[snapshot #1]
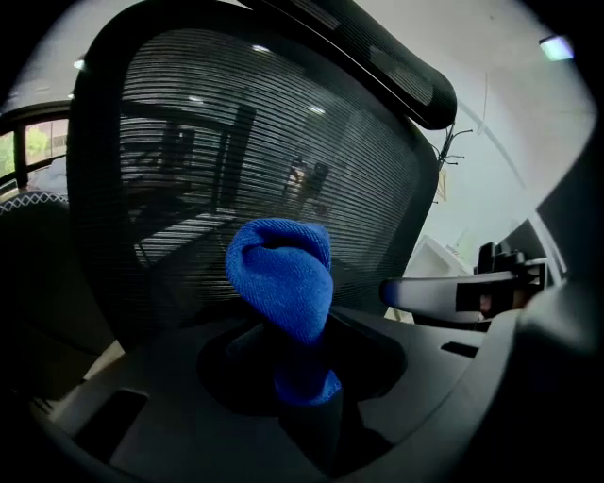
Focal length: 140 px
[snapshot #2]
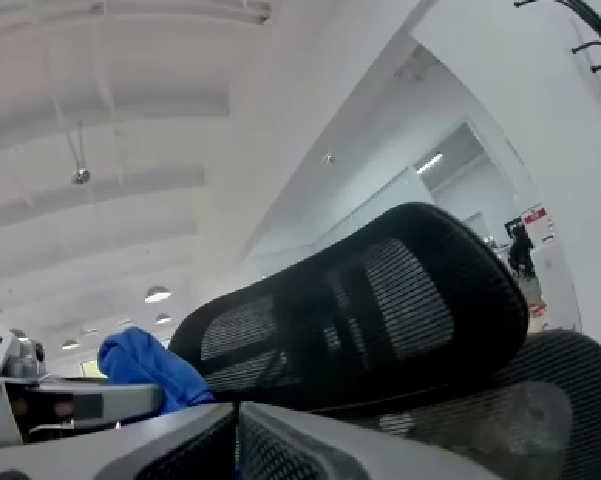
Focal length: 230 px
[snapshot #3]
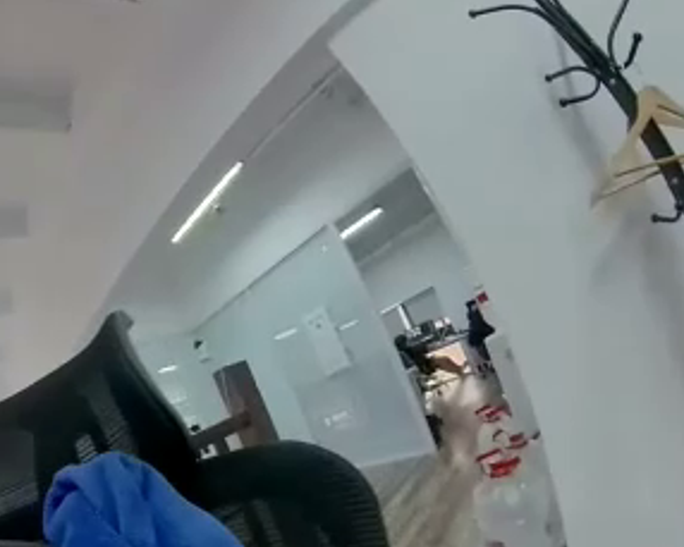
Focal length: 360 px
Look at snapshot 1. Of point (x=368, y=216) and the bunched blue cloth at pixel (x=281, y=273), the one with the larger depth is point (x=368, y=216).
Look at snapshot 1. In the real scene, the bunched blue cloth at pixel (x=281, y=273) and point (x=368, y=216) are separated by 166 mm, point to point.
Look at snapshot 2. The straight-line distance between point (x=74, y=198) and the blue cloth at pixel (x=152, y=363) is 3876 mm.
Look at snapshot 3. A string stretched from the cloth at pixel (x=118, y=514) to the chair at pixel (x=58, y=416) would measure 199 mm.
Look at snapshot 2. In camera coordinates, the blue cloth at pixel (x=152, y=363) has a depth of 155 mm.
